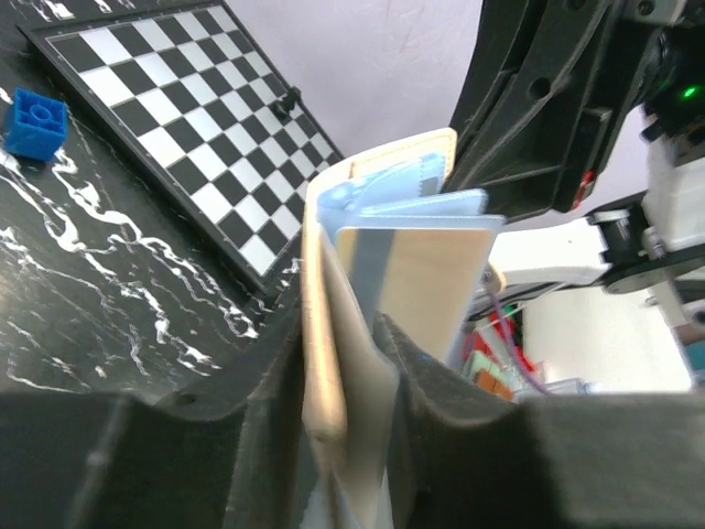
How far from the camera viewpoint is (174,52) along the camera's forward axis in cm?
48.7

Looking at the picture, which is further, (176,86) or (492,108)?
(176,86)

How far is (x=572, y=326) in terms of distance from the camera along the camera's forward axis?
290.4 cm

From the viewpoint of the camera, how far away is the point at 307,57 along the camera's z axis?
0.652 m

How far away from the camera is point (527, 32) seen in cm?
17.9

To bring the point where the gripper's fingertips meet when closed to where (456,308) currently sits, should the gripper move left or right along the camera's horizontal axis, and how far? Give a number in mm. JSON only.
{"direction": "right", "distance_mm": 43}

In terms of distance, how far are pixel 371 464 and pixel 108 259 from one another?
334mm

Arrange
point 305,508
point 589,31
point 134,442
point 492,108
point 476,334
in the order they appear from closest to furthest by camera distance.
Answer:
point 134,442, point 589,31, point 492,108, point 305,508, point 476,334

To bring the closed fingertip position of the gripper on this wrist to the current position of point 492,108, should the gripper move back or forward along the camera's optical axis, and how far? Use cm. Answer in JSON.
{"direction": "forward", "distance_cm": 3.7}

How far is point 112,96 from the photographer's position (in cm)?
40.2

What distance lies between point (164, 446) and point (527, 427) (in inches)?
1.22

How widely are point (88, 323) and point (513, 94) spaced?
1.080 ft

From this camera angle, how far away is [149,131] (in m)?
0.418

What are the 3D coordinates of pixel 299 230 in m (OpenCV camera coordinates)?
(-0.056, -0.046, 0.532)

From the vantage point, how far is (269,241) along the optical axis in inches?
19.07

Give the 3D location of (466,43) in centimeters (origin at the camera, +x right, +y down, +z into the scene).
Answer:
(16.6, -30.4, 58.0)

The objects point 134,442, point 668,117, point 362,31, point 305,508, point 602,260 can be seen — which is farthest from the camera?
point 362,31

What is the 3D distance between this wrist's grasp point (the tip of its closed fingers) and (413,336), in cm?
3.3

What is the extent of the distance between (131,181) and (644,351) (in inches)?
113.97

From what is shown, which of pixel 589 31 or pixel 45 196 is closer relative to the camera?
pixel 589 31

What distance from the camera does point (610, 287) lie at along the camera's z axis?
0.483 metres

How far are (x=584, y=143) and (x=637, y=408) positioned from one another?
19.3 centimetres

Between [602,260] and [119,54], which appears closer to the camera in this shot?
[119,54]

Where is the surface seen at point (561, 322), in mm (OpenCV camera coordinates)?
(1515, 379, 2996)

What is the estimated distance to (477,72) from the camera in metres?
0.190

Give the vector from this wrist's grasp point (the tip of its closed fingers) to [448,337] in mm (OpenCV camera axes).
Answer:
(42, 9, 17)

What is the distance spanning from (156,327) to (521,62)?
333 millimetres
